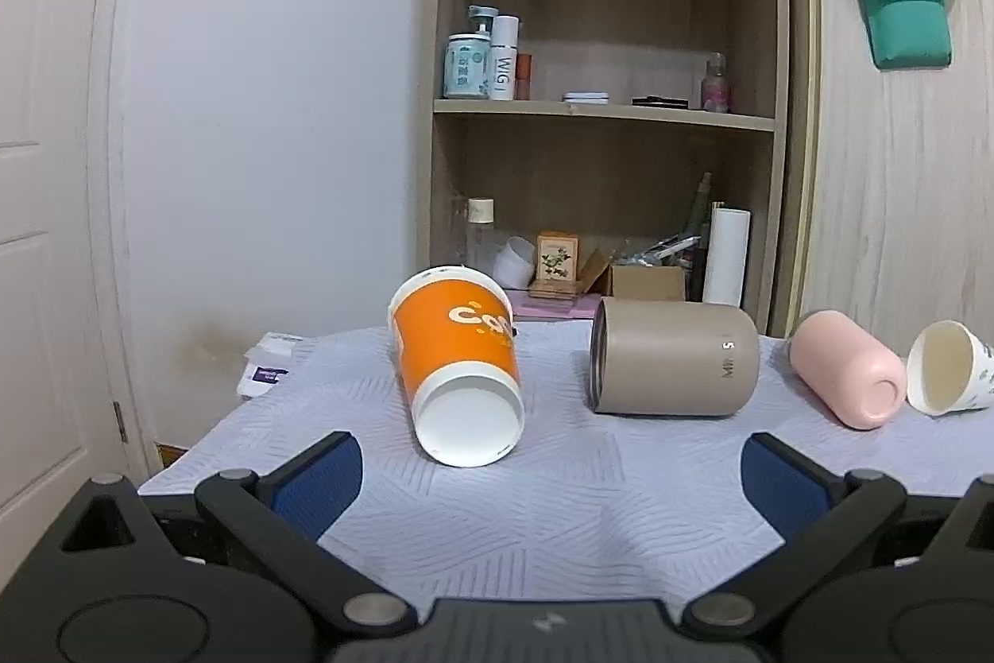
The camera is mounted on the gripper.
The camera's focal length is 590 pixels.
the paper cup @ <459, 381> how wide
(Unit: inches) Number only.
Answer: 2.8
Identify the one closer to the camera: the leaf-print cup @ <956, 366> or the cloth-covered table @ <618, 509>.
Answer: cloth-covered table
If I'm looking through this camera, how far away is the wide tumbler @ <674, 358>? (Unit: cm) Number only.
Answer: 35.7
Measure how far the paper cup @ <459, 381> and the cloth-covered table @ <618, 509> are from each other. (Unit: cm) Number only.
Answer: 10.4
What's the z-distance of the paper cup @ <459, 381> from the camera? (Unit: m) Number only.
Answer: 0.301
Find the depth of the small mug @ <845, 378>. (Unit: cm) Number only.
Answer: 36.4
